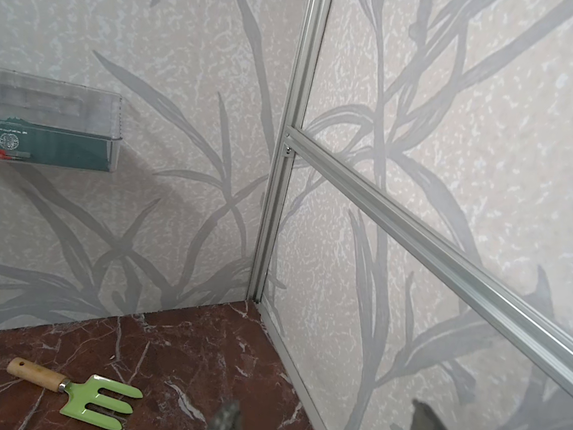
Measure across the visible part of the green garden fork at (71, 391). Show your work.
Real size ≈ 19.0 cm
Edge pixels: (6, 369), (131, 412)
Size in the image = √((131 − 6)² + (412 − 369)²) = 132 px
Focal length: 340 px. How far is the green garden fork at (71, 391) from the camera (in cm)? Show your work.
Distance = focal length × real size ÷ size in the image = 340 × 19.0 ÷ 132 = 48.9 cm
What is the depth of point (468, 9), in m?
0.392
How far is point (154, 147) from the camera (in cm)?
61.0
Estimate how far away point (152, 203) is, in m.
0.653
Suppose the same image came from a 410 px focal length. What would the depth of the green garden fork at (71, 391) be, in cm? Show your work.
Distance = focal length × real size ÷ size in the image = 410 × 19.0 ÷ 132 = 59.0 cm
